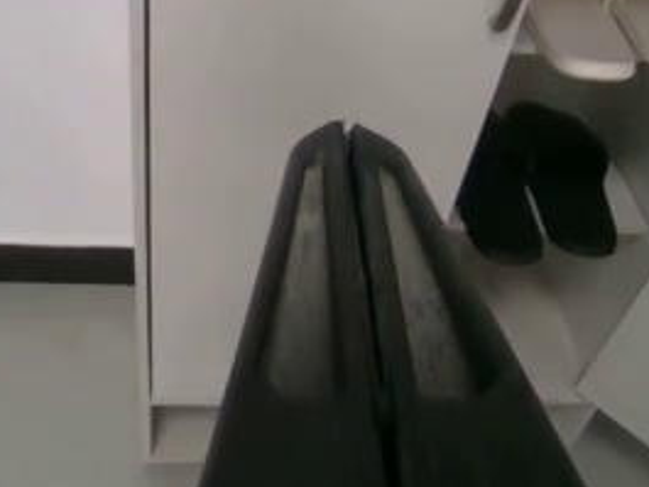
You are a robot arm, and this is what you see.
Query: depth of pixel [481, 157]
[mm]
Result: Around 792 mm
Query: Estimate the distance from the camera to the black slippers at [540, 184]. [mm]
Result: Around 798 mm
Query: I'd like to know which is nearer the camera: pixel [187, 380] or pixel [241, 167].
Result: Pixel [241, 167]
